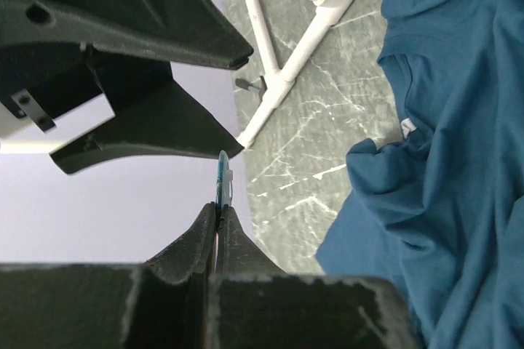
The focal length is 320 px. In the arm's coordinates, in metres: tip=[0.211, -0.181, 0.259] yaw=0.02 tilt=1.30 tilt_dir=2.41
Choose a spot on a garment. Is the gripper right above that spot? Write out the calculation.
Garment: pixel (438, 227)
Spot straight below the gripper: (521, 184)
Gap right in the picture ≈ -0.049 m
Gap up in the picture ≈ -0.047 m
Picture right, in the arm's axes = (cos(yaw), sin(yaw)) = (cos(0.02), sin(0.02)) = (1.000, 0.020)
Picture up, in the arm's axes = (-sin(yaw), cos(yaw)) = (-0.020, 1.000)
Move = gap right * picture right + gap up * picture up = -0.049 * (1.000, 0.020) + (-0.047) * (-0.020, 1.000) = (-0.048, -0.048) m
Goal = tip + move = (0.211, -0.181) + (-0.048, -0.048) = (0.163, -0.229) m
Distance to move = sqrt((-0.048)^2 + (-0.048)^2) = 0.068 m
Lined up (within 0.02 m)? 0.068 >= 0.02, so no
